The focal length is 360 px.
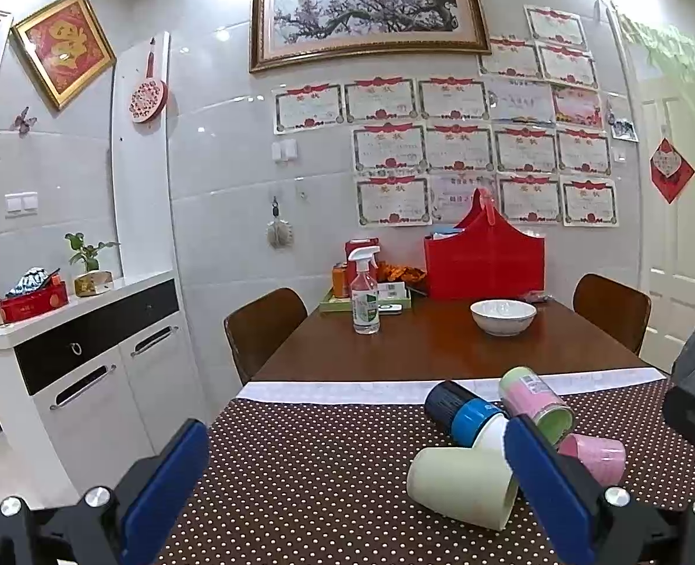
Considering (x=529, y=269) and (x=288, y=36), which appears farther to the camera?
(x=288, y=36)

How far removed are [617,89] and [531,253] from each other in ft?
3.159

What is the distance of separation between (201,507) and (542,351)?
709 mm

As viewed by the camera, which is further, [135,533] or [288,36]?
[288,36]

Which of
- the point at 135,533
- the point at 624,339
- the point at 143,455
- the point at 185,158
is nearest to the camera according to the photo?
the point at 135,533

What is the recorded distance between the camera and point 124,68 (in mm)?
1339

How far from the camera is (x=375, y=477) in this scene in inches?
15.12

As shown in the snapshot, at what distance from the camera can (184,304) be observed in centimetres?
156.5

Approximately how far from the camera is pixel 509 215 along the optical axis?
1287 mm

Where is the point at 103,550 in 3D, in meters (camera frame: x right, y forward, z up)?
(-0.049, 0.043, -0.051)

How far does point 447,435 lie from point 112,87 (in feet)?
6.864

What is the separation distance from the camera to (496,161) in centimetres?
125.6

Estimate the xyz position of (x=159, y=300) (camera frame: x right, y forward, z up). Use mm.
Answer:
(-807, 1384, -60)

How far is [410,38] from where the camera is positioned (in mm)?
1189

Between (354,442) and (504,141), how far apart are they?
1255mm

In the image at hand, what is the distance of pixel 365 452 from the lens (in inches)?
17.18

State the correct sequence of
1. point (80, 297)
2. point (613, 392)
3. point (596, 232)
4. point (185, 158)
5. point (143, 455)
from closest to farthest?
point (613, 392) → point (80, 297) → point (143, 455) → point (596, 232) → point (185, 158)

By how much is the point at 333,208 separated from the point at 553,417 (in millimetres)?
1155

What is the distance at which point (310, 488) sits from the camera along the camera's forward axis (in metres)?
0.371

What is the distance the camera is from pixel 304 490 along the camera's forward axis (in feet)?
1.212

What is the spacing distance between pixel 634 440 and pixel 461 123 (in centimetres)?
123.1

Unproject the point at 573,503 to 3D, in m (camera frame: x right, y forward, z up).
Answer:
(0.053, 0.059, -0.050)

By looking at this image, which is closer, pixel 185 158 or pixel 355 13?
pixel 355 13
